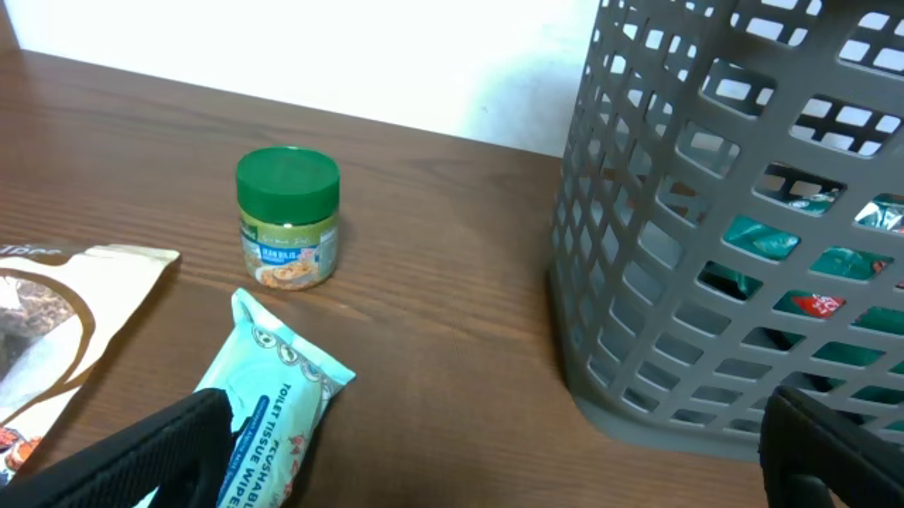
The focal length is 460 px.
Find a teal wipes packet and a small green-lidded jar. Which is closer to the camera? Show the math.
Teal wipes packet: pixel (280, 378), depth ≈ 22.4 cm
Small green-lidded jar: pixel (287, 175), depth ≈ 29.7 cm
Depths: 22.4 < 29.7
Closer to the camera: teal wipes packet
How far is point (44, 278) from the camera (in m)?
0.255
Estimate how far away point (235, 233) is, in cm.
37.2
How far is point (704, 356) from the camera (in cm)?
21.4
